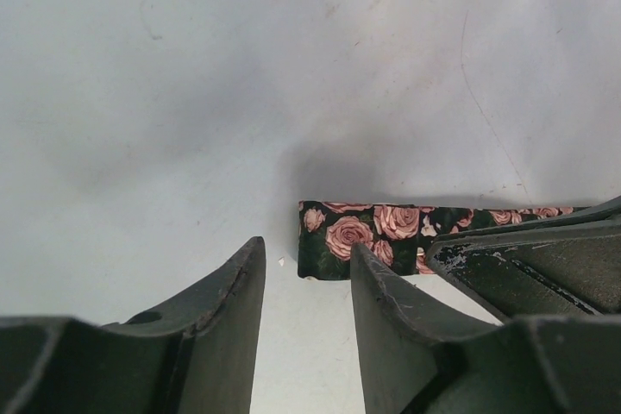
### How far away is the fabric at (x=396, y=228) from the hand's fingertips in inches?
Approximately 2.6 inches

